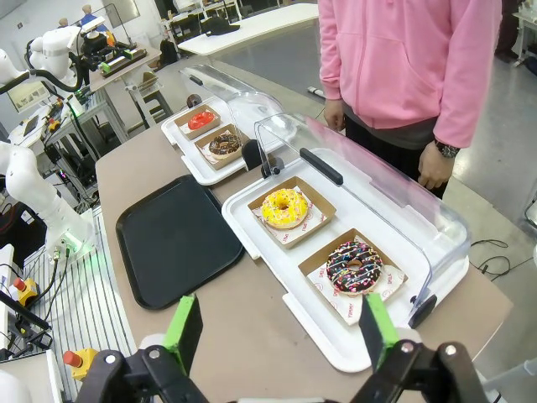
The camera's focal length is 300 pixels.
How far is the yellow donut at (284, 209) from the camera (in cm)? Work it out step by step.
True size ≈ 9.2 cm
Edges: (262, 209), (307, 209)
Size in the image = 307 - 262 = 45 px
Distance from the camera = focal length · true size / size in the image = 300 · 9.2 / 45 = 61.3 cm
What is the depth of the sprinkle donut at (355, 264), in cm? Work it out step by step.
True size ≈ 9.1 cm
Edges: (326, 268), (381, 268)
Size in the image = 381 - 326 = 55 px
Distance from the camera = focal length · true size / size in the image = 300 · 9.1 / 55 = 49.6 cm
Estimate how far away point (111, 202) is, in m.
0.83
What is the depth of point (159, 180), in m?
0.84
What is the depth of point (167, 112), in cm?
241.4
